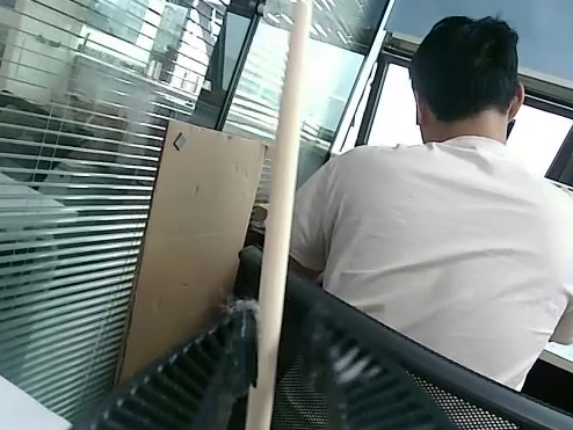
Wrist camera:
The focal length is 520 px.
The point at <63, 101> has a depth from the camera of 0.947 m.
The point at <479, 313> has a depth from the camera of 0.697 m.
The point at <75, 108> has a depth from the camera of 0.971 m.
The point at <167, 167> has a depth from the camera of 1.071 m.
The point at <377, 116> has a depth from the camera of 2.146 m.
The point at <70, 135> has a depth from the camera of 0.979 m.
